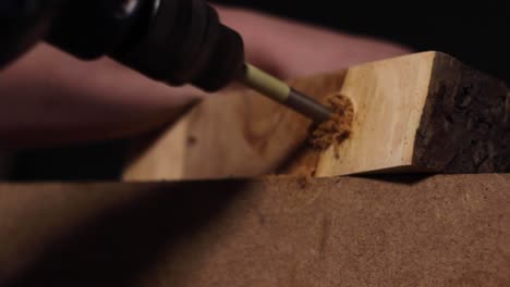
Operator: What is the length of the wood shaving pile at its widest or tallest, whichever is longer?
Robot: 0.028 m
